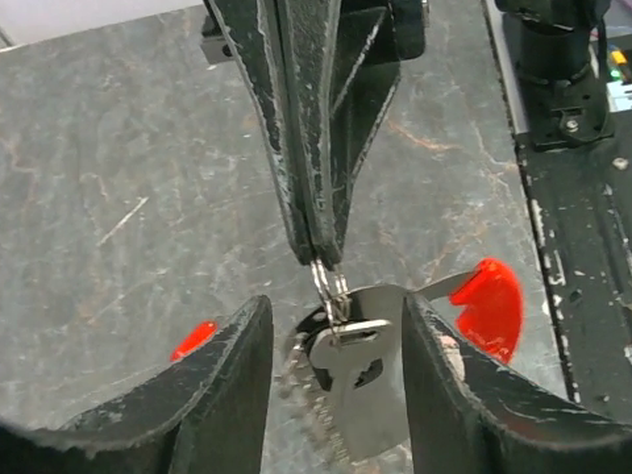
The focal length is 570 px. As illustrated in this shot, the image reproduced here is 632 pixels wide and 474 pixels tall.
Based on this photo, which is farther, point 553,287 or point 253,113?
point 253,113

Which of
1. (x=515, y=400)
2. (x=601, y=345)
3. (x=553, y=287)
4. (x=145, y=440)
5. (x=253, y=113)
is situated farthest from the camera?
(x=253, y=113)

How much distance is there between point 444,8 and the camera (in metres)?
0.647

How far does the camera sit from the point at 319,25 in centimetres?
13.7

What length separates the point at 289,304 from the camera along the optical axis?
478 millimetres

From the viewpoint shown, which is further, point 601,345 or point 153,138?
point 153,138

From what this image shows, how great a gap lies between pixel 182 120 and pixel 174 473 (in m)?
0.632

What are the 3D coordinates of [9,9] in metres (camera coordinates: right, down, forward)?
(-0.456, -0.339, 0.864)

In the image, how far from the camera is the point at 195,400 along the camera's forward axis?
0.273 ft

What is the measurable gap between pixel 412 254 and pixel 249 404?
37.7 centimetres

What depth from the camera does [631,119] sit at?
19.10 inches

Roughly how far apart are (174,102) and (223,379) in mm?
635

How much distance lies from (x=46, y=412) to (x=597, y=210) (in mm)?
481

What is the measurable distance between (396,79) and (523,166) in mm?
346

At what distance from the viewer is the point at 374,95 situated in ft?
0.591

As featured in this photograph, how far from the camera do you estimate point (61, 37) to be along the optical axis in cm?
84.4

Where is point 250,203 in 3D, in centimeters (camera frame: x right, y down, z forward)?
(-6.2, -3.2, 55.4)

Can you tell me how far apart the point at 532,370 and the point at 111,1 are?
0.774 m

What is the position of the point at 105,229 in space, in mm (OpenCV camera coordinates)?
(-213, -7, 588)

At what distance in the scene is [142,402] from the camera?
84 mm

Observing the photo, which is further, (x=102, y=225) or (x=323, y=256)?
(x=102, y=225)

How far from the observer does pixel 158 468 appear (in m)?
0.056

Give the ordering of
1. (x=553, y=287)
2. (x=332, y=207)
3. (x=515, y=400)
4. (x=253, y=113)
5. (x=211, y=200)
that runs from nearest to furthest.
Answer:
(x=515, y=400) < (x=332, y=207) < (x=553, y=287) < (x=211, y=200) < (x=253, y=113)
